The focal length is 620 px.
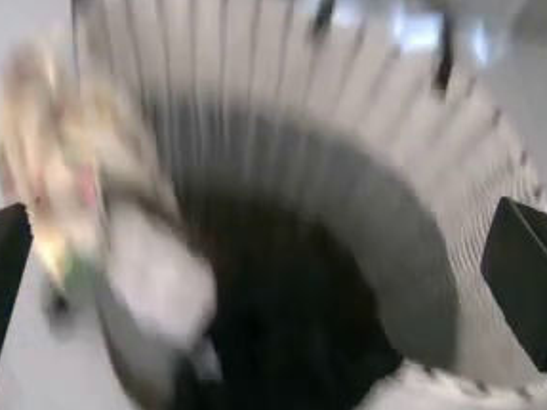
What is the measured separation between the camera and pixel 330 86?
672mm

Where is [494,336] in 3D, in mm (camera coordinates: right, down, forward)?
(196, 118, 569)

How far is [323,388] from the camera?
42.0cm

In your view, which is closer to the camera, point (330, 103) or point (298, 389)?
point (298, 389)

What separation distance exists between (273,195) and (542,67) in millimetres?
972

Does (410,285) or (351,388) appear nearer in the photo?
(351,388)

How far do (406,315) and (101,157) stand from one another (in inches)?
17.40

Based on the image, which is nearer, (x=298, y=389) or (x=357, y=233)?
(x=298, y=389)

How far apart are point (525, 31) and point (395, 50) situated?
1025mm

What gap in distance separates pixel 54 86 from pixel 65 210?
9.0 cm

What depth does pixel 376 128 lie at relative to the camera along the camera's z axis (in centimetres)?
68.6

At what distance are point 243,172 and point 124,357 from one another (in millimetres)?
281

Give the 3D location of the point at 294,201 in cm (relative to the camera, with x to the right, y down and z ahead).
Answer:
(2.6, -0.4, 82.6)

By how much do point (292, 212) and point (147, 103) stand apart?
24.5 centimetres

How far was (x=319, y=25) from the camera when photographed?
62.3 centimetres

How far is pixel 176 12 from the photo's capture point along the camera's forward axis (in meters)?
0.647

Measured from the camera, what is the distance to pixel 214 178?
0.827 meters

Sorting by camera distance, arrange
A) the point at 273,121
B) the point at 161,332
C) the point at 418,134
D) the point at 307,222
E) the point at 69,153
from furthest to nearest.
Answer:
1. the point at 307,222
2. the point at 273,121
3. the point at 418,134
4. the point at 161,332
5. the point at 69,153

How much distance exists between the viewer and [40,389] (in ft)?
2.596

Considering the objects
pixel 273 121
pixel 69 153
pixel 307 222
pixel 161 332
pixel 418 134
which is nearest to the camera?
pixel 69 153

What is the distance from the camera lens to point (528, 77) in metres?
1.479

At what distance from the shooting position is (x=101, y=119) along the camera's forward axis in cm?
41.9

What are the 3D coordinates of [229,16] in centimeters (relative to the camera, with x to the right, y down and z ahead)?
(-4.7, -19.4, 64.7)
